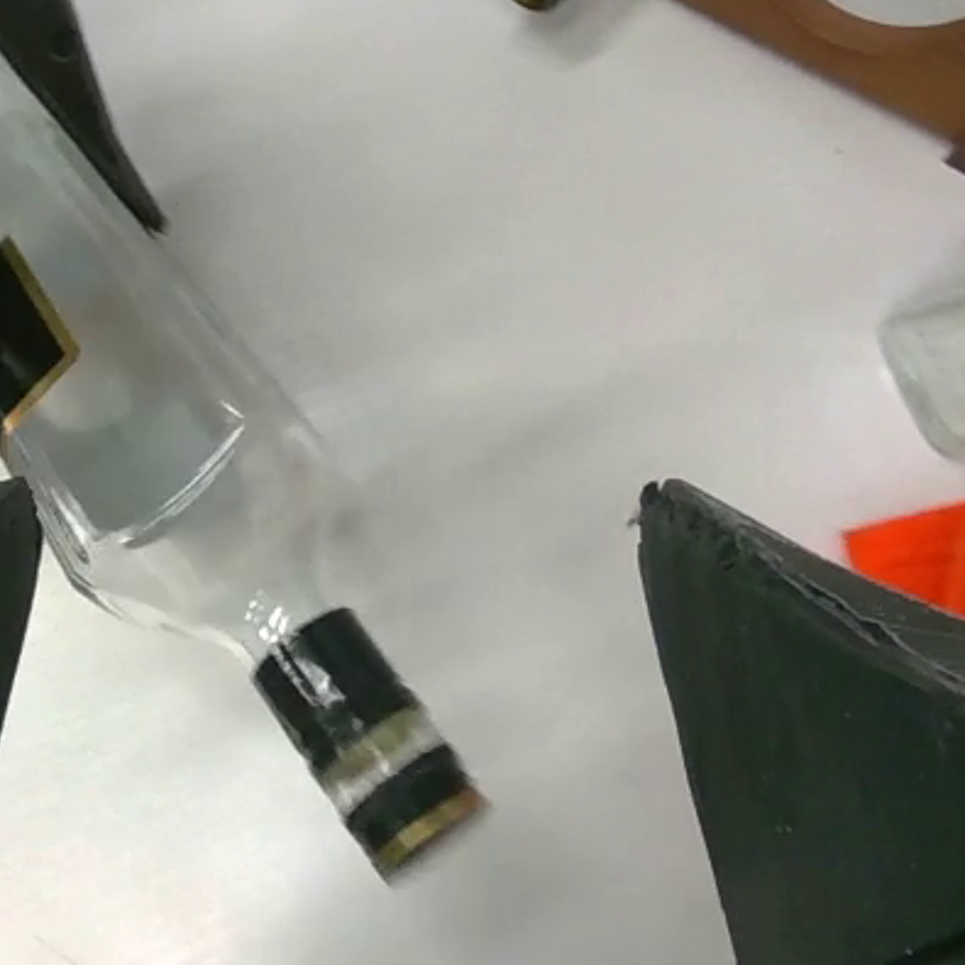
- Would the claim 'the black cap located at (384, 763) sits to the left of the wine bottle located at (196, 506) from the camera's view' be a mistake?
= yes
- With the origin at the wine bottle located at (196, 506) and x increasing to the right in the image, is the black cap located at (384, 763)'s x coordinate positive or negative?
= positive
